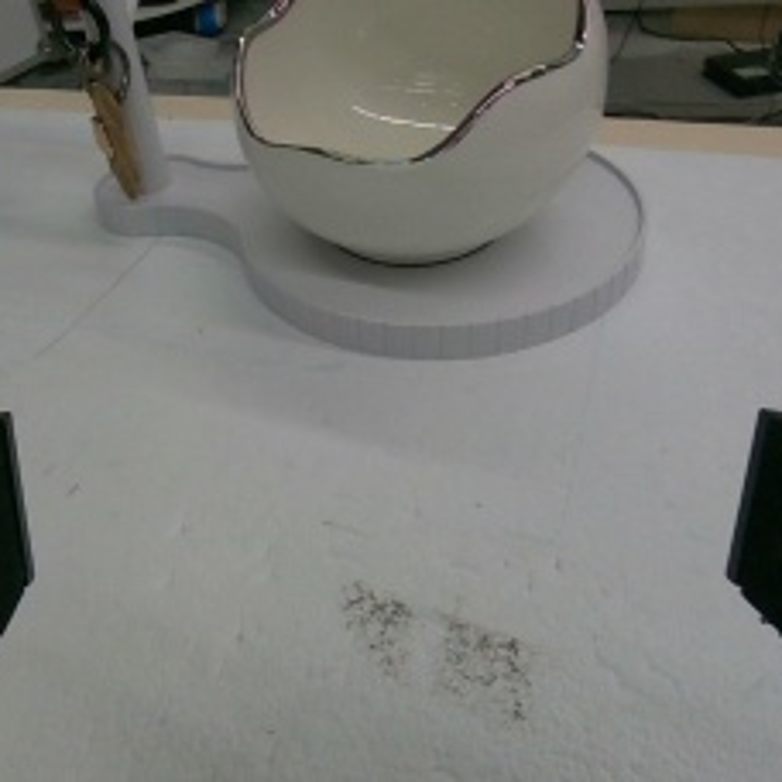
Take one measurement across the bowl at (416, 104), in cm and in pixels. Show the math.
True size: about 12.2 cm
Edges: (238, 132), (595, 132)
Apparent size = 595 - 238 = 357 px
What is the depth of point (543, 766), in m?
0.165
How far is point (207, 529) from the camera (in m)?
0.224
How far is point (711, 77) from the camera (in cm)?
189.6
